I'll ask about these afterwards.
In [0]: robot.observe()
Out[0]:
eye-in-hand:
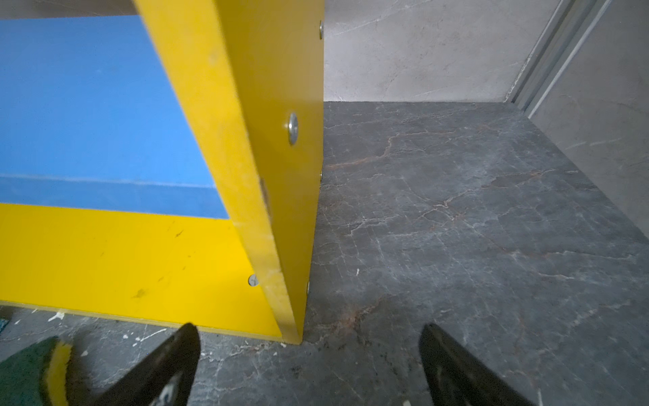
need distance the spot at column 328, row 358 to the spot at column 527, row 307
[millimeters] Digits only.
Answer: 156
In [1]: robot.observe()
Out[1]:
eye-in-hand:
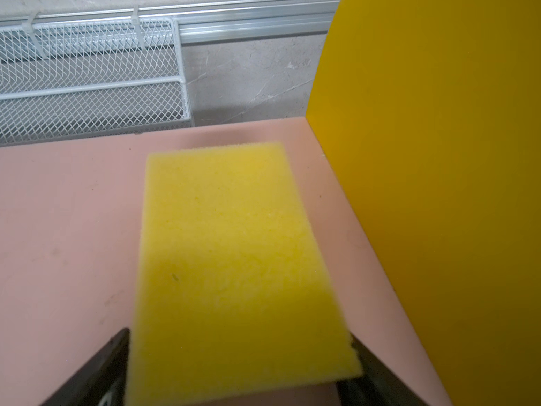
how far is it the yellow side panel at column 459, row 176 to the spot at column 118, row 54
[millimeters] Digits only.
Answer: 327
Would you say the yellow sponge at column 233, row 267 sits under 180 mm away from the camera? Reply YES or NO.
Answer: YES.
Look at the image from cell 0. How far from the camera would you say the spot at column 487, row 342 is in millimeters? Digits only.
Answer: 159
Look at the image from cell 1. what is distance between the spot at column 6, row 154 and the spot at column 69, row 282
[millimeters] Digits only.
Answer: 112
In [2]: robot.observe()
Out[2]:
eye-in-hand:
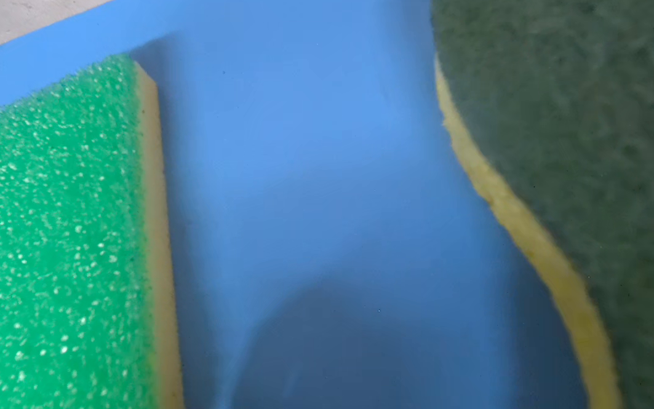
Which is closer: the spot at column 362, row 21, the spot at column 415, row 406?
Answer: spot at column 415, row 406
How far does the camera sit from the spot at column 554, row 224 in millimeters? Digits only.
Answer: 86
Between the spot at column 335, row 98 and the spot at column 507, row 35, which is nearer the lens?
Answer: spot at column 507, row 35
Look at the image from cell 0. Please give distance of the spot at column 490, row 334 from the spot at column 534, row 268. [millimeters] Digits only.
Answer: 77
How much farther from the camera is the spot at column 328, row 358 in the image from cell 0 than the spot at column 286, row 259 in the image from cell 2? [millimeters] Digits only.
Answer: 41
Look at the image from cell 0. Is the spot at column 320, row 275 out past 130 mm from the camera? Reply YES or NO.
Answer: YES.
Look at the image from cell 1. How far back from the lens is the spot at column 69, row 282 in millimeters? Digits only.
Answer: 98
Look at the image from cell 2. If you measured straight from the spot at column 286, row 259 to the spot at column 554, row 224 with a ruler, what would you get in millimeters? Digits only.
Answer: 60
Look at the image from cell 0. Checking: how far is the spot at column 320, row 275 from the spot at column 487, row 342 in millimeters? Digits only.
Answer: 126
